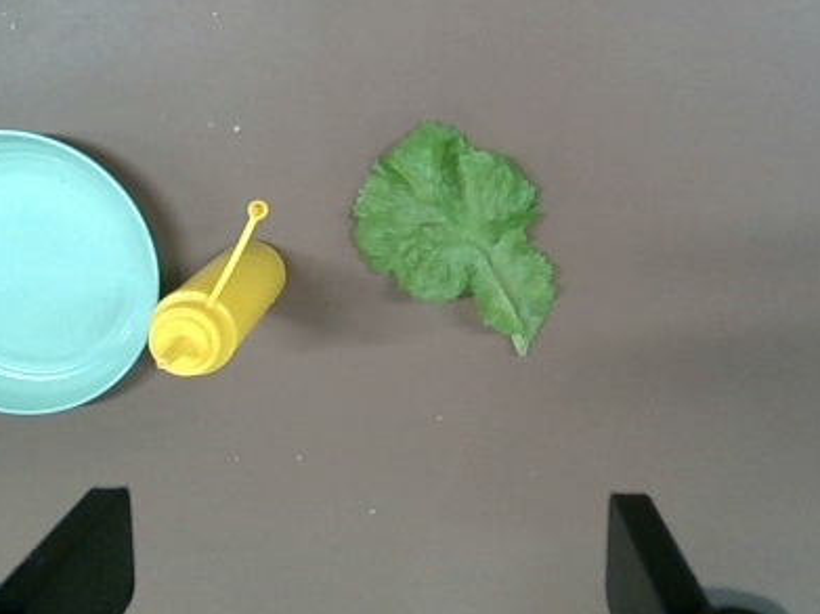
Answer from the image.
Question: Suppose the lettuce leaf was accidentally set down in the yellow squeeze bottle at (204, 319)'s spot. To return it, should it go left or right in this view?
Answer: right

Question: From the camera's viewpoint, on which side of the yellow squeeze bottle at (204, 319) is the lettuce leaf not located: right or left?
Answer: left

